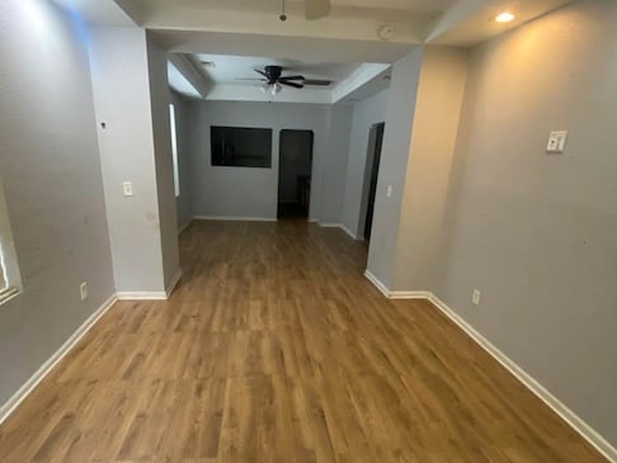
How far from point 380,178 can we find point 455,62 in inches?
48.6

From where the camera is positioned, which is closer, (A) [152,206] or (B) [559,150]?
(B) [559,150]

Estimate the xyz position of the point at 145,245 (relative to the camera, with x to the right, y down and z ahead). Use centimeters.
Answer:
(-153, 14, 290)

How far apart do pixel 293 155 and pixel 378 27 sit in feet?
19.6

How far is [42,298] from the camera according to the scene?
1.91 m

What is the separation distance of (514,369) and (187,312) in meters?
2.56

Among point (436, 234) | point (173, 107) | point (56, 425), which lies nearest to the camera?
point (56, 425)

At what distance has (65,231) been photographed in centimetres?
216

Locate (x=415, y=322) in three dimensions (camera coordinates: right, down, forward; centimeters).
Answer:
(93, 82, 292)

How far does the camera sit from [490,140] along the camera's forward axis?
2698 millimetres

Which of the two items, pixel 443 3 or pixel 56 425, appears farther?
pixel 443 3

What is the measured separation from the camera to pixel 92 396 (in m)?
1.76

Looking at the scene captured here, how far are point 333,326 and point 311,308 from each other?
36cm

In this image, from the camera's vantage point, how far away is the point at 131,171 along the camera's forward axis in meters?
2.72

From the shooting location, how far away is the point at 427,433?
67.9 inches

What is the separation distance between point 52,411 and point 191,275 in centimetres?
211

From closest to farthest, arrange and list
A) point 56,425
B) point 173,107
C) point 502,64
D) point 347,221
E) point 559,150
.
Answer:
point 56,425, point 559,150, point 502,64, point 173,107, point 347,221

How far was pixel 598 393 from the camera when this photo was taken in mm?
1785

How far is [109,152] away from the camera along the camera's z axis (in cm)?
266

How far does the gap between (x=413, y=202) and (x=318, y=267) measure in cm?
158

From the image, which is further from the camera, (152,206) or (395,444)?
(152,206)

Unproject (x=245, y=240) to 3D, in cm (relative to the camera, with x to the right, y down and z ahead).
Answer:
(-108, 16, 537)

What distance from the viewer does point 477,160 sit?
2.83 meters
